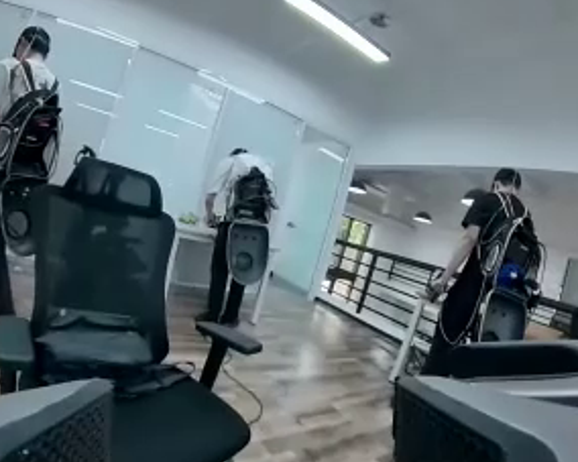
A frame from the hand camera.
The point at (145, 302) or the chair near (117, 361): which one is nearer the camera? Answer: the chair near (117, 361)
Which is farther out, the point at (536, 135) or the point at (127, 448)? Answer: the point at (536, 135)
Estimate, in the real 3D scene, the distance from the point at (127, 448) to the chair near (117, 361). Answer: approx. 0.25m
Checking: how far is the point at (377, 9) from my camera right now? Answer: approx. 3.12m
Could you work out the distance between the point at (200, 25) and the point at (243, 208)? Answer: approx. 2.47m
So which is further, the point at (200, 25) or the point at (243, 208)? Answer: the point at (200, 25)
From the camera, how far is the point at (102, 92)? Answer: approx. 2.65m
